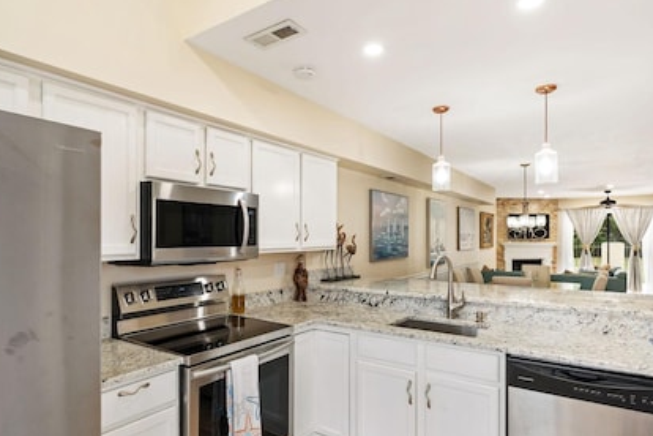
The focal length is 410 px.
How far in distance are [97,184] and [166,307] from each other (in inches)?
46.4

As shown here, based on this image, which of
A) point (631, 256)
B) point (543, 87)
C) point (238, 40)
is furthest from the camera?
point (631, 256)

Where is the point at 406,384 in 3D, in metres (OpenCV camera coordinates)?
(0.45, 0.96, 2.33)

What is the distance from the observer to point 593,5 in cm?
197

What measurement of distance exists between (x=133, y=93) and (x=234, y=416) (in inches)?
64.6

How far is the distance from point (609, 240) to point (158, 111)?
10.8 m

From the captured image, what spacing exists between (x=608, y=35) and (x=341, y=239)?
2.31m

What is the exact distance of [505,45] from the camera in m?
2.32

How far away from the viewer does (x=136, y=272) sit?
2.27 metres

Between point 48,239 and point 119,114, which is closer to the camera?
point 48,239

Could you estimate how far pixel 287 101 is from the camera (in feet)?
9.85

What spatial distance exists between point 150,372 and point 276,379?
0.82 m

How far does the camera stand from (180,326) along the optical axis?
235cm

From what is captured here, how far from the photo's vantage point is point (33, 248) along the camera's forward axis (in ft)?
3.76

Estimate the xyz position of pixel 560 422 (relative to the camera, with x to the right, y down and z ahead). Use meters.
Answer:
(1.07, 0.95, 1.89)

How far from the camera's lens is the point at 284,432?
7.49 ft

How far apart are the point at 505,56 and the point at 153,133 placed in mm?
1967

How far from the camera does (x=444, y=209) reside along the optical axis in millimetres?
6488

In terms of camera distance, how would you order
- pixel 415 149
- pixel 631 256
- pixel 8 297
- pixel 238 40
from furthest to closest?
1. pixel 631 256
2. pixel 415 149
3. pixel 238 40
4. pixel 8 297

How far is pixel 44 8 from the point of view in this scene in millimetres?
1686

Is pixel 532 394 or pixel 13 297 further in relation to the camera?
pixel 532 394

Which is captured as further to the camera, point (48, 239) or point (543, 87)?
point (543, 87)

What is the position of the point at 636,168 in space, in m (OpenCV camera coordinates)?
(4.40, -0.67, 6.25)
